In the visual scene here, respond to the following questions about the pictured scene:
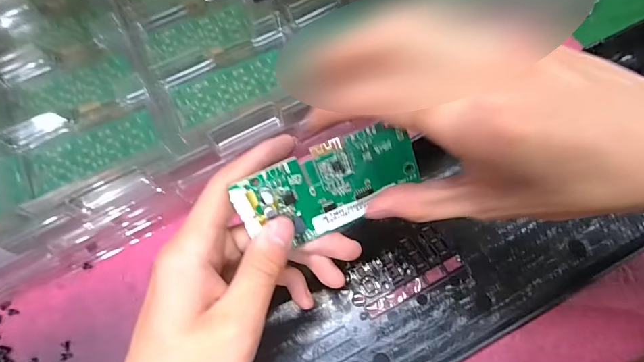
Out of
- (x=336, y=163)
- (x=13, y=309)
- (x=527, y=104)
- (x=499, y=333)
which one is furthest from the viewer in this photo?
(x=13, y=309)

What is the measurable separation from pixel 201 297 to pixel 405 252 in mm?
163

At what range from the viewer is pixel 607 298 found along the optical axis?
26.9 centimetres

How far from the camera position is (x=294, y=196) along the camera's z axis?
201mm

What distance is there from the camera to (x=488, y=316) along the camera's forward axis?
26.8 cm

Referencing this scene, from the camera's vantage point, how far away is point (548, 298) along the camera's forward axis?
0.882 feet

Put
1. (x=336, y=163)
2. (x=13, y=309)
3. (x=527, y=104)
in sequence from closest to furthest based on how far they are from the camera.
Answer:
(x=527, y=104), (x=336, y=163), (x=13, y=309)

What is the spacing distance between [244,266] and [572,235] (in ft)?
0.785

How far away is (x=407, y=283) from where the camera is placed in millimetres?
282

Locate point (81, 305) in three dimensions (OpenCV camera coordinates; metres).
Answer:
(-0.183, 0.095, 0.297)

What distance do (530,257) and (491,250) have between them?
0.086 ft

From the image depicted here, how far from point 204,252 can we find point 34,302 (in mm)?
216

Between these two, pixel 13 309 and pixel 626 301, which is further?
pixel 13 309

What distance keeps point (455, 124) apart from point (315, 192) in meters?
0.087

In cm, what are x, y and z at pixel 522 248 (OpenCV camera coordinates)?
(14.5, 4.9, 28.1)

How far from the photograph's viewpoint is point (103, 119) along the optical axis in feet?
1.046

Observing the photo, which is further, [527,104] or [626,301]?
[626,301]

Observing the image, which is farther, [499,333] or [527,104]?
[499,333]

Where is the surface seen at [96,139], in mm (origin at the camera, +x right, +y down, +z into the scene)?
(-178, -33, 309)

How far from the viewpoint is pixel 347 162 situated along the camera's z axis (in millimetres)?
200

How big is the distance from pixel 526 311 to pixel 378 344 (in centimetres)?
10.4

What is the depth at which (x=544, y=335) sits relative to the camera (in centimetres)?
26.3

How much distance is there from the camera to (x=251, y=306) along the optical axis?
179mm
